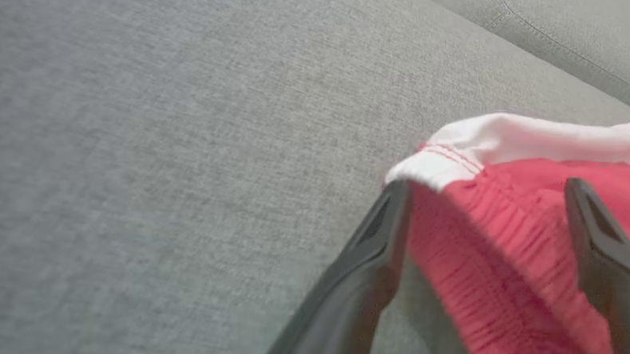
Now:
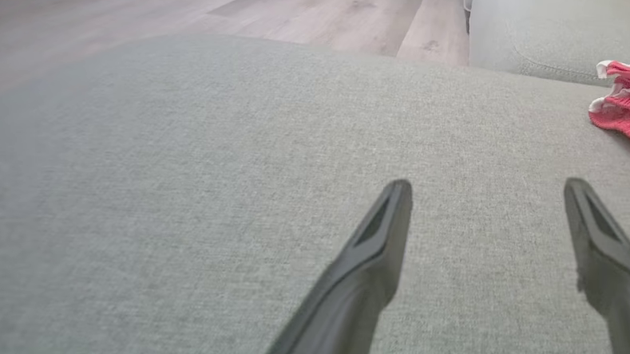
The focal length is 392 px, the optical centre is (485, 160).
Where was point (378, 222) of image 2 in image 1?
on the gripper
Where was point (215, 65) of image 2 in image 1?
out of view
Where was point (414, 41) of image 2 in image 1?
out of view
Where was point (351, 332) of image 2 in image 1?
on the gripper
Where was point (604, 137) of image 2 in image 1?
hidden
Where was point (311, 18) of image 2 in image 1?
out of view
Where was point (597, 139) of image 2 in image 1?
hidden
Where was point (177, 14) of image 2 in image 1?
out of view
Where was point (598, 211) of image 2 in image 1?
on the gripper
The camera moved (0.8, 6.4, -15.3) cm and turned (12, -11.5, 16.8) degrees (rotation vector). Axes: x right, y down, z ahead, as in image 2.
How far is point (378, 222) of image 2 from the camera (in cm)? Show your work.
Same point in image 1: it moves with the camera, so can't triangulate
Depth ≈ 9.0 cm
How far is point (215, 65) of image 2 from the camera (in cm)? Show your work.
Same point in image 1: out of view, so can't triangulate
Depth ≈ 32.8 cm
